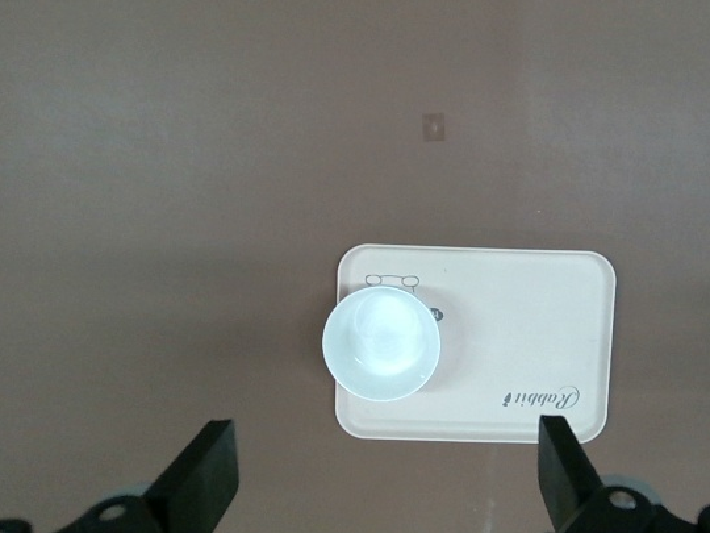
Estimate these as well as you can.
Query: Teleop check — nudging the hand 8 inches forward, would it still be short of the cup at (381, 341)? (Y/N)
Result: Y
Query: Relative to the gripper, is the cup at (381, 341) on the left? (Y/N)
Result: Y
